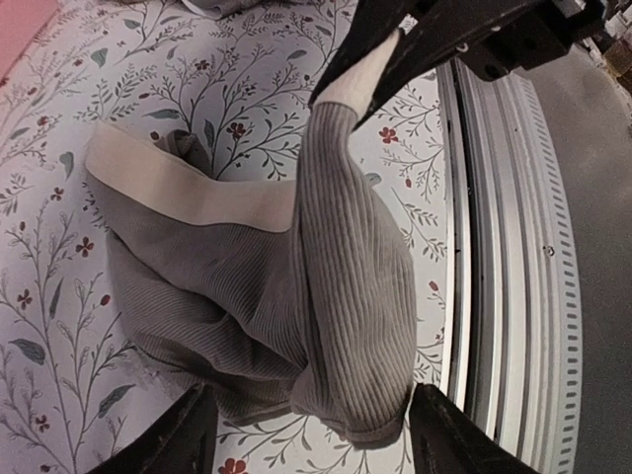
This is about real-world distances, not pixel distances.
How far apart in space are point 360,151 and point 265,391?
19.7 cm

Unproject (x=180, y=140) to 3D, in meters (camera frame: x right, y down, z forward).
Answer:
(-0.092, -0.063, 0.215)

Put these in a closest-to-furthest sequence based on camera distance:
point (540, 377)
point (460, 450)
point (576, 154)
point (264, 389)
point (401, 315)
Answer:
point (460, 450)
point (401, 315)
point (264, 389)
point (540, 377)
point (576, 154)

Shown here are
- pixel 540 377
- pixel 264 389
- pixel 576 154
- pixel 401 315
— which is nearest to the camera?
pixel 401 315

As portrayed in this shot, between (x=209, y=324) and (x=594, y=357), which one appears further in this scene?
(x=594, y=357)

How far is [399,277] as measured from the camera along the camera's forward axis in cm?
8.6

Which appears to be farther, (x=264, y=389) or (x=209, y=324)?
(x=264, y=389)

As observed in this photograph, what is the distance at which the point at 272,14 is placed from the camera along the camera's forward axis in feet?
1.075

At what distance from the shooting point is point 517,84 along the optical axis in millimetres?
379

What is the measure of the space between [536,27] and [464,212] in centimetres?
20.8

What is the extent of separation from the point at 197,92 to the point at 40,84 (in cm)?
17.5

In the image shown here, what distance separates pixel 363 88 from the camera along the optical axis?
75 mm

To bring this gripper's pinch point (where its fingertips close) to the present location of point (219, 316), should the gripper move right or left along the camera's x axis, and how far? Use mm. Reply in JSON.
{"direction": "left", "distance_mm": 46}

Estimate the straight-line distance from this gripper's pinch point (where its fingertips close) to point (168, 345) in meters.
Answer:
0.103

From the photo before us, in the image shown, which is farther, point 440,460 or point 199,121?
point 199,121

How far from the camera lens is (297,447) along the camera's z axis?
181 mm

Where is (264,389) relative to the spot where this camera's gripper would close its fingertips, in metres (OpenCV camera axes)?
(-0.029, 0.041, 0.089)

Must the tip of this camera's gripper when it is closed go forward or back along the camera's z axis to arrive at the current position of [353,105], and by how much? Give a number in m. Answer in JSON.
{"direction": "back", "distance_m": 0.020}

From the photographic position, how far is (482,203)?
286mm

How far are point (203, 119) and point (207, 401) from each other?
0.744 ft

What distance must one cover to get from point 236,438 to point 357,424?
0.426 ft

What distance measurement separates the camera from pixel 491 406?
213 millimetres

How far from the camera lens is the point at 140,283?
0.171m

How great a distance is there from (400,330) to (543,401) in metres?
0.250

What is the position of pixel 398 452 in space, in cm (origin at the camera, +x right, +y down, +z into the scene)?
(5.8, 14.9, 19.0)

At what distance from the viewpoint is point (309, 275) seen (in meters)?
0.084

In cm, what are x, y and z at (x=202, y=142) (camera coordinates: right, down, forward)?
(-8.6, -7.0, 24.7)
